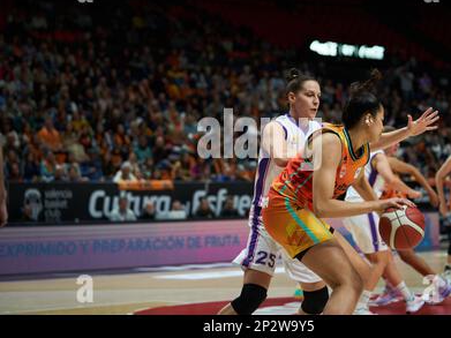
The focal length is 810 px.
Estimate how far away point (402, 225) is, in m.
5.371
